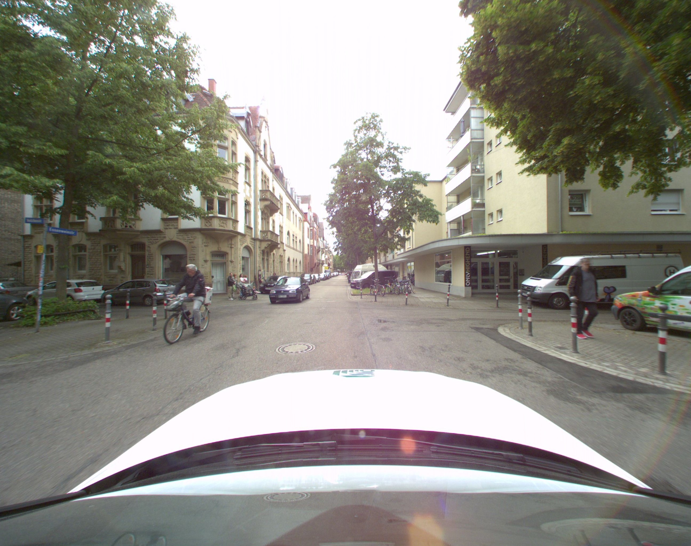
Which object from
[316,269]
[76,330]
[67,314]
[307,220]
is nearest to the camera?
[76,330]

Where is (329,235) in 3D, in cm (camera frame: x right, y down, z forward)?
(-344, -609, 4362)

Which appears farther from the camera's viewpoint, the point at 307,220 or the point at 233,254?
the point at 307,220

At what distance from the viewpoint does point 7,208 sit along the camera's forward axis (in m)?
22.6

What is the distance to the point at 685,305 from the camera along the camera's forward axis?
18.3ft

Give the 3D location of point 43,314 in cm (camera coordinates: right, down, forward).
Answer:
(-949, 133, 799)

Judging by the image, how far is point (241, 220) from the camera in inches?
779

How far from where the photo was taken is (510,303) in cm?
1249

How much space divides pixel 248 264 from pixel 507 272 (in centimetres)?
2017

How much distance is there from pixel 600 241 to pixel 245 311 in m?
18.7

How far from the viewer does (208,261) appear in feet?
58.7

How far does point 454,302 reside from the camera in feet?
42.1

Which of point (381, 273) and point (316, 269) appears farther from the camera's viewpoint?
point (316, 269)

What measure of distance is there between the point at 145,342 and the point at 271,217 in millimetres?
22680

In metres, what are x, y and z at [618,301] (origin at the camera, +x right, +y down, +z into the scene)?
(7.27, 0.81, 7.00)

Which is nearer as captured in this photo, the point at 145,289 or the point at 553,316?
the point at 553,316

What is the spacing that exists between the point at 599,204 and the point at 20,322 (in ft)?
83.5

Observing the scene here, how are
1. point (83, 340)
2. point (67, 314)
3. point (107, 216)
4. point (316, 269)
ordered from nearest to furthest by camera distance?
point (83, 340), point (67, 314), point (107, 216), point (316, 269)

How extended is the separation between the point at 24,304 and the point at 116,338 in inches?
284

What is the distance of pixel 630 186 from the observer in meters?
10.5

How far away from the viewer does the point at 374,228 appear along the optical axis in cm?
2082

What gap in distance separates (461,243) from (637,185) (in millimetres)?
6940

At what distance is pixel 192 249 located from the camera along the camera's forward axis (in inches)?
692
